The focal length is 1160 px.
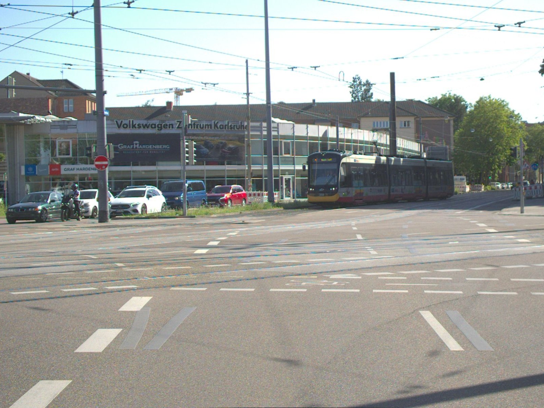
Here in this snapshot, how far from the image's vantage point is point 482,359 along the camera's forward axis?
10.4 meters

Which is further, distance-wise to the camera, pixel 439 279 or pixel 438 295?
pixel 439 279

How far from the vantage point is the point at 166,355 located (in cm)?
1067

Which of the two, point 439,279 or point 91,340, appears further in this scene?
point 439,279

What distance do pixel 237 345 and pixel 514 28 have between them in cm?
2128

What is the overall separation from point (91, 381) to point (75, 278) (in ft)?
30.4

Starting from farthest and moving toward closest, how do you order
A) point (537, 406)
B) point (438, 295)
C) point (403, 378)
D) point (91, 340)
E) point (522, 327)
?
1. point (438, 295)
2. point (522, 327)
3. point (91, 340)
4. point (403, 378)
5. point (537, 406)

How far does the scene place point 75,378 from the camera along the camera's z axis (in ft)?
31.0

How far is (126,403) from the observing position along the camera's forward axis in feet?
27.7

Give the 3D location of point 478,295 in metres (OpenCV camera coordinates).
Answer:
(2.77, 1.23, 15.60)

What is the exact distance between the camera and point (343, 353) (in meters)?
10.8

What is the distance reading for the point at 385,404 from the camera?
840 centimetres

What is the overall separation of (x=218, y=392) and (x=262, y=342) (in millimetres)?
2614

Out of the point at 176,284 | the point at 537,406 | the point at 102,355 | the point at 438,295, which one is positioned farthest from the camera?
the point at 176,284

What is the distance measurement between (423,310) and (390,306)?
50 centimetres

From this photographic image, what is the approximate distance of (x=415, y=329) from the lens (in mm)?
12233

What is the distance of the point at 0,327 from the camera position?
40.5 feet

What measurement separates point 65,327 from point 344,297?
14.0 ft

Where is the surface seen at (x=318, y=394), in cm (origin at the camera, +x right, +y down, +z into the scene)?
(35, 143, 879)

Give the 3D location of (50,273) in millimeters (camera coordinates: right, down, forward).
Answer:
(-3748, 1170, 19777)

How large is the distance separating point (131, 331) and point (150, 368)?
7.58 feet

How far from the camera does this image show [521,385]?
918cm
